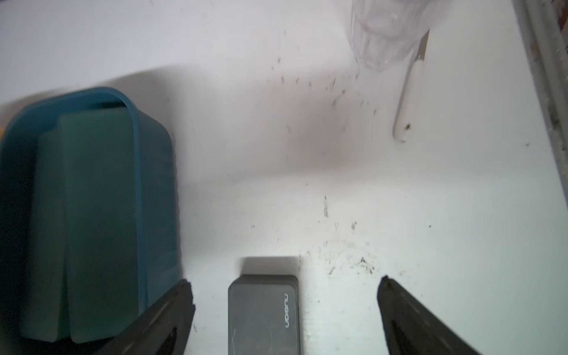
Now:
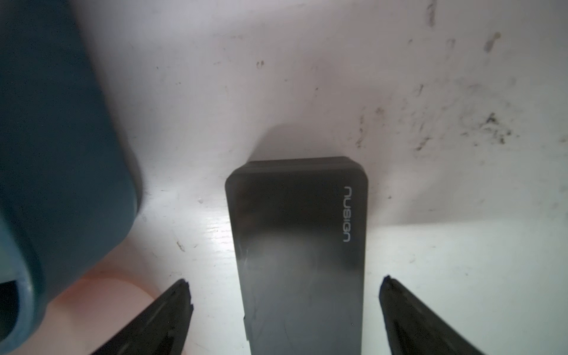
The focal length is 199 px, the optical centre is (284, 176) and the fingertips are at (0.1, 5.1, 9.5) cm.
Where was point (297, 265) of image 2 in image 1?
[261, 341]
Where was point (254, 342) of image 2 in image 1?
out of view
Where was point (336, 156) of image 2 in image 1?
[288, 274]
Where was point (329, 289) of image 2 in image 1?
out of view
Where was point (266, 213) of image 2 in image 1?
[247, 306]
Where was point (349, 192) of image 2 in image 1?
[286, 297]
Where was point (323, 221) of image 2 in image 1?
[276, 313]
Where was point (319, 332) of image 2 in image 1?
out of view
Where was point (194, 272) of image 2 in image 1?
[199, 349]
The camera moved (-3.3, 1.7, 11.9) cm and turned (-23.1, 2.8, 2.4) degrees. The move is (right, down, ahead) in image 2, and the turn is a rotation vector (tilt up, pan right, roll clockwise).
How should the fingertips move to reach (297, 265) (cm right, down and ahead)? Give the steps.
Match in image 1: (261, 341)
Lens distortion: small
With the camera's turn undone = (261, 341) rotated by (23.1, -2.8, -2.4) degrees = (261, 236)
Shift in x = 261 - 297 = -36 px
Pixels from centre = 261 - 284 = -23 px
Depth = (focal length * move right - pixels from centre * move ahead) / shift = (199 * (-3.3) - (-23) * 11.9) / (-36) = (-656.7 - (-273.7)) / (-36) = -383 / (-36) = 10.6 cm
Right of the camera ≈ 0.7 cm
Down from the camera ≈ 4.4 cm
Offset = (right, down, depth) - fingertips = (0.7, 4.4, 10.6) - (0.1, 5.1, 9.5) = (0.6, -0.7, 1.1) cm
Between the fingers? maybe
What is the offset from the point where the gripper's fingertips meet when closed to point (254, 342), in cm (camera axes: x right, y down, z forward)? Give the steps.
Match in image 1: out of view, so can't triangulate
Estimated depth ≈ 11.7 cm
Right of the camera ≈ -1.7 cm
Down from the camera ≈ 9.1 cm
Offset = (right, down, depth) - fingertips = (-1.7, 9.1, 11.7) - (0.1, 5.1, 9.5) = (-1.8, 4.0, 2.2) cm
Between the fingers? no
